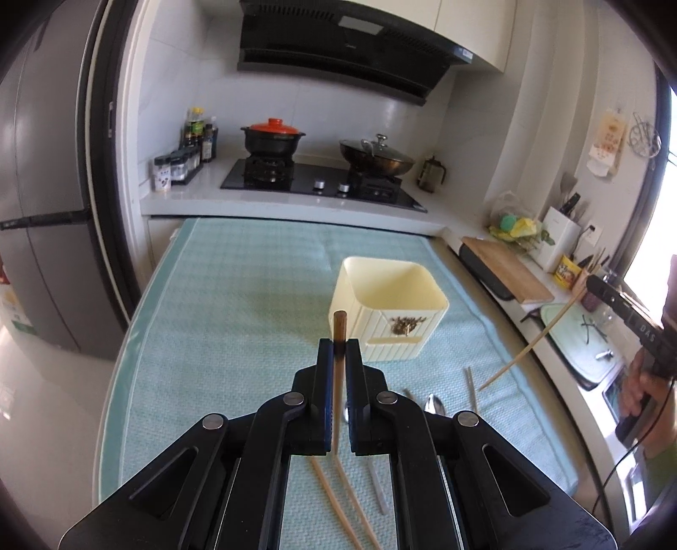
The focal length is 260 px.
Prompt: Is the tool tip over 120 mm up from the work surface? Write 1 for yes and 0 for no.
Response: 1

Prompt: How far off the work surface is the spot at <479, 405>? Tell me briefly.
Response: It's 0 mm up.

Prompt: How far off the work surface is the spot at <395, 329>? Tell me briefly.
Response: It's 88 mm up.

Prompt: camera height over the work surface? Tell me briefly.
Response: The camera is at 348 mm.

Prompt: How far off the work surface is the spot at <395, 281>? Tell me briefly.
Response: Its height is 89 mm.

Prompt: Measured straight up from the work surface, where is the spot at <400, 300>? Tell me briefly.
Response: It's 58 mm up.

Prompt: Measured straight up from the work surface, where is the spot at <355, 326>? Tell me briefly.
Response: Its height is 84 mm.

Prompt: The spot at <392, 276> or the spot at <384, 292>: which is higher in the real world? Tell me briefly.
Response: It's the spot at <392, 276>.

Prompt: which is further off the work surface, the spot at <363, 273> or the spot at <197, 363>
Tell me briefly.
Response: The spot at <363, 273> is higher.

